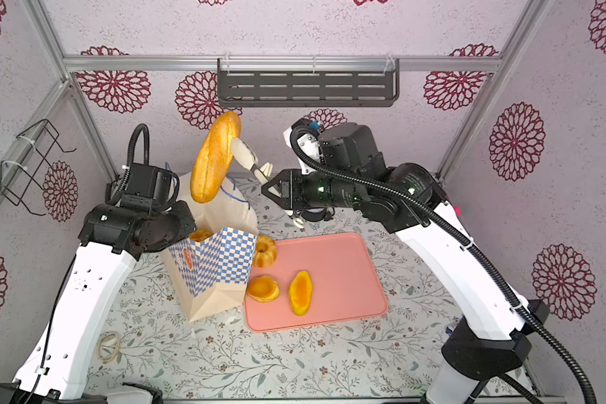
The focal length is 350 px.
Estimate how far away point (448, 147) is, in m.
1.192
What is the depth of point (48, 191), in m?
0.916
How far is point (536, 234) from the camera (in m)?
0.870
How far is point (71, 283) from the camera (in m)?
0.437
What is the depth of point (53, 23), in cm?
87.8
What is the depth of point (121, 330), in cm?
89.1
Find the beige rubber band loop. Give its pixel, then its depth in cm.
(101, 339), 85.7 cm
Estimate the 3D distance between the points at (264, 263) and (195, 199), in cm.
33.8
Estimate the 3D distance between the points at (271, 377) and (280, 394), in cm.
4.1
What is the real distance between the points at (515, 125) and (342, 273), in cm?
61.4
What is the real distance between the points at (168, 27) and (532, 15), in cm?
89.6
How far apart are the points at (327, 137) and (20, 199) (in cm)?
66.7
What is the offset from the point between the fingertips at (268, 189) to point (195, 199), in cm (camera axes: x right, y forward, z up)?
-15.2, 9.3, -1.7
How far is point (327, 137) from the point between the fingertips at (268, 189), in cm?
20.5
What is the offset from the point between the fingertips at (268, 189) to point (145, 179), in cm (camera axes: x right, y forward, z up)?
-18.7, -11.2, 0.9
